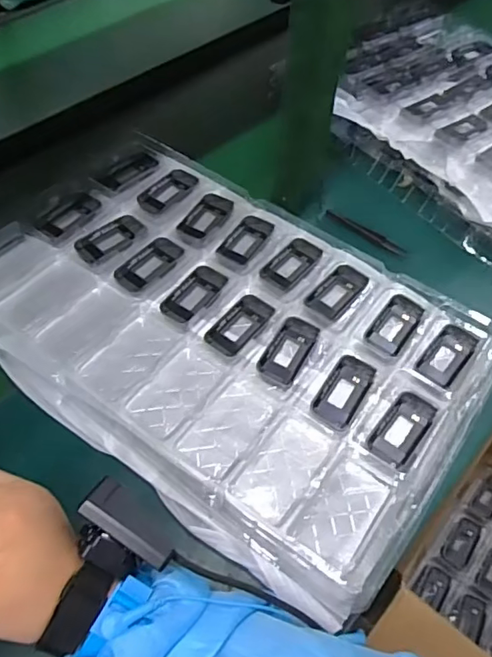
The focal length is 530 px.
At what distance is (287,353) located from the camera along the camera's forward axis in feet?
1.631

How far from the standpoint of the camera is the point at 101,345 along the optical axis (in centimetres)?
49.4

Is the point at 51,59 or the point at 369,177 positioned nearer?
the point at 369,177

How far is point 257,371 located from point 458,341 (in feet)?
0.648

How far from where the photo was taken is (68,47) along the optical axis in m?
1.080

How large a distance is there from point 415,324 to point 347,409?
0.390ft

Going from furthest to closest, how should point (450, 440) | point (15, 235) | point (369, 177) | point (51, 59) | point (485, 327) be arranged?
point (51, 59), point (369, 177), point (15, 235), point (485, 327), point (450, 440)

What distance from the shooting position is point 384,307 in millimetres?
530

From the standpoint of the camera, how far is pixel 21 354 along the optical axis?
48.1 centimetres

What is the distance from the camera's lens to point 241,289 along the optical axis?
1.751 feet

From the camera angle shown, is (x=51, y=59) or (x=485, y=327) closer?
(x=485, y=327)

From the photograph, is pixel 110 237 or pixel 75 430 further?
pixel 110 237

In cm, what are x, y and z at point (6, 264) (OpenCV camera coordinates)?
(-24.5, -6.5, 55.0)

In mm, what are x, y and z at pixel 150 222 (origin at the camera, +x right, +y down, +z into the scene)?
(-103, -115, 580)

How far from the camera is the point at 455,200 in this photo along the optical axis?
0.650m

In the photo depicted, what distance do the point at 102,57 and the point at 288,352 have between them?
987 millimetres

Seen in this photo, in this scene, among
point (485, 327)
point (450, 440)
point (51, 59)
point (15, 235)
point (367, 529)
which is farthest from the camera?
point (51, 59)

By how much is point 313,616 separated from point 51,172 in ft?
2.197

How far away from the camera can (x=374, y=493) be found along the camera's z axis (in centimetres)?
43.4

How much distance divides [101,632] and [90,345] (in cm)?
24.6

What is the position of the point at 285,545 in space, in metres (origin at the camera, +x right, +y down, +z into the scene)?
(0.030, 0.167, 0.410)

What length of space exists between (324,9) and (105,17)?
836mm

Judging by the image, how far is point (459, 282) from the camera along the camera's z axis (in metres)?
0.625
